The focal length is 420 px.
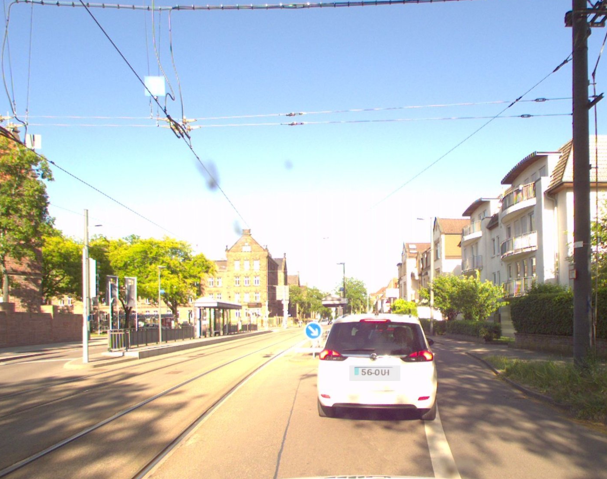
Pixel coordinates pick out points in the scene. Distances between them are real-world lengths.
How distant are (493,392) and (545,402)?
1.38 meters

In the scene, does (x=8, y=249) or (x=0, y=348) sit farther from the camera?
(x=8, y=249)

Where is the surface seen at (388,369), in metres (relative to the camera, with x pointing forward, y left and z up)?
(5.62, -1.22, -1.81)

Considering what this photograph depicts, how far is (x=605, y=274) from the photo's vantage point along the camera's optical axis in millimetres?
16533

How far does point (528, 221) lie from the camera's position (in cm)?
2583

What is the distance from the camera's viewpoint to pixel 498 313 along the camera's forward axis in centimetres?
2986

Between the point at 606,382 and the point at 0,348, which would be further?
the point at 0,348

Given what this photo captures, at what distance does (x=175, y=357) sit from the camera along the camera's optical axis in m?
18.5

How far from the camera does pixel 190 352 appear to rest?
2187 cm

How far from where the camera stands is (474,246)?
35.9m

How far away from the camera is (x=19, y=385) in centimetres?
1121

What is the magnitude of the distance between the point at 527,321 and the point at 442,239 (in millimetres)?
33291

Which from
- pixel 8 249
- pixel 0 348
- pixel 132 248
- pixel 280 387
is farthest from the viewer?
pixel 132 248

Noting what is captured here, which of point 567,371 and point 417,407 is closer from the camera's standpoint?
point 417,407

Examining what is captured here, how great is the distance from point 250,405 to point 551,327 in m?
12.6

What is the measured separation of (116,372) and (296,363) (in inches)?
224

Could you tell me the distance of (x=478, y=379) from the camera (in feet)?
32.3

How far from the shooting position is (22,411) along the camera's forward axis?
7.81 m

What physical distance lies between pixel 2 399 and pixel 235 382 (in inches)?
188

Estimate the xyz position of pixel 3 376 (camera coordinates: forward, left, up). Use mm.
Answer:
(13077, 8827, -4107)

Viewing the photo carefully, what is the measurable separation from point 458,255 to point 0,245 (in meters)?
42.7

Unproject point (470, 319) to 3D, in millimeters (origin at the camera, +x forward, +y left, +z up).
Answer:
(27629, -11762, -5427)

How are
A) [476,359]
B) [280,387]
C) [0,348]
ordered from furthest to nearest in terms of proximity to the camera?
[0,348] → [476,359] → [280,387]
